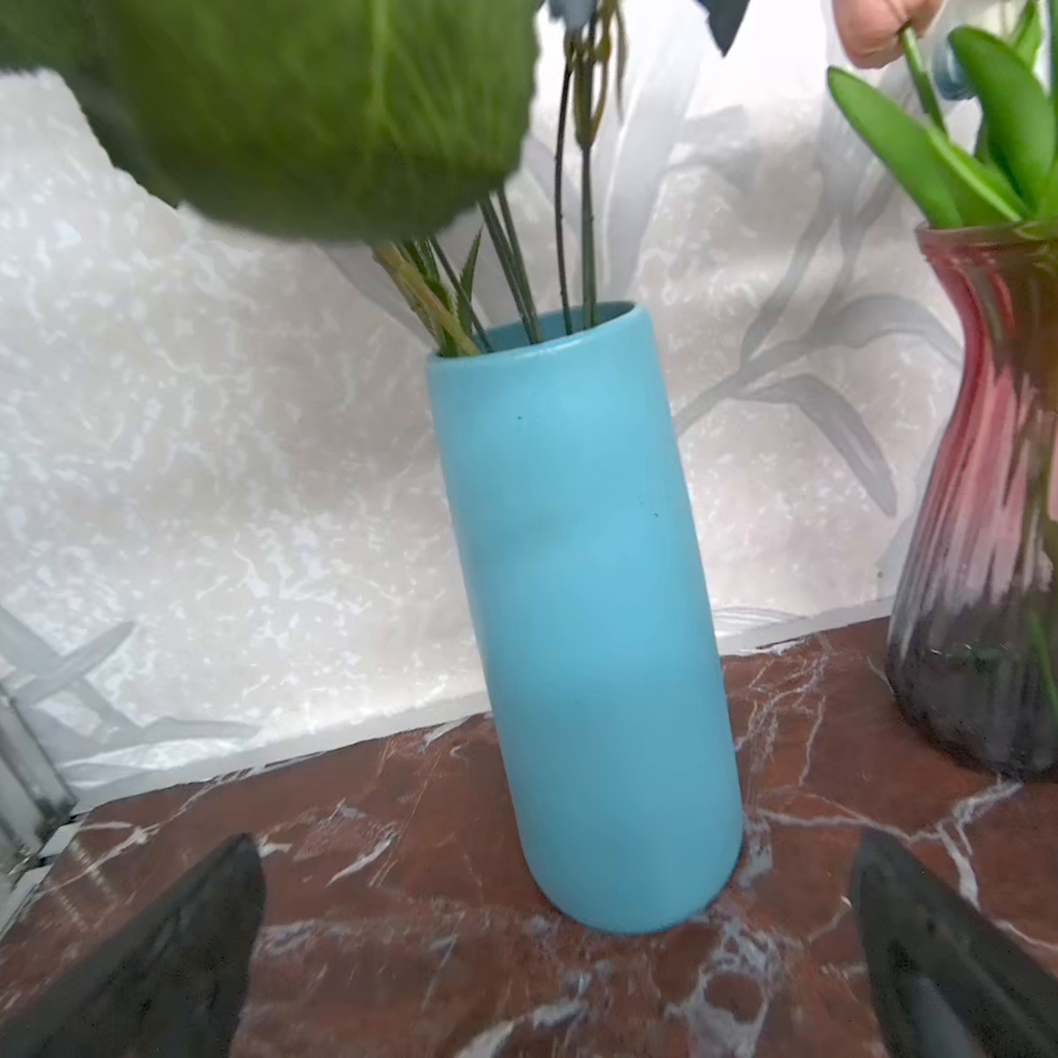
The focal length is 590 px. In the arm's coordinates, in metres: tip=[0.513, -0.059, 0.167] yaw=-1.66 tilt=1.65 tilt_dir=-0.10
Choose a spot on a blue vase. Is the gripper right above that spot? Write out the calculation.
Blue vase: at (584, 622)
Spot straight below the gripper: below the picture
Offset right in the picture ≈ 0.007 m
Offset up in the picture ≈ 0.097 m
Picture right, in the arm's axes = (cos(yaw), sin(yaw)) = (cos(-1.66), sin(-1.66)) = (-0.089, -0.996)
Picture up, in the arm's axes = (-sin(yaw), cos(yaw)) = (0.996, -0.089)
Move = offset right × picture right + offset up × picture up = 0.007 × (-0.089, -0.996) + 0.097 × (0.996, -0.089) = (0.096, -0.016) m
New position = tip + move = (0.513, -0.059) + (0.096, -0.016) = (0.609, -0.075) m
Length of the move = √(0.096² + (-0.016)²) = 0.097 m
Lined up (within 0.02 m)? 0.097 ≥ 0.02, so no
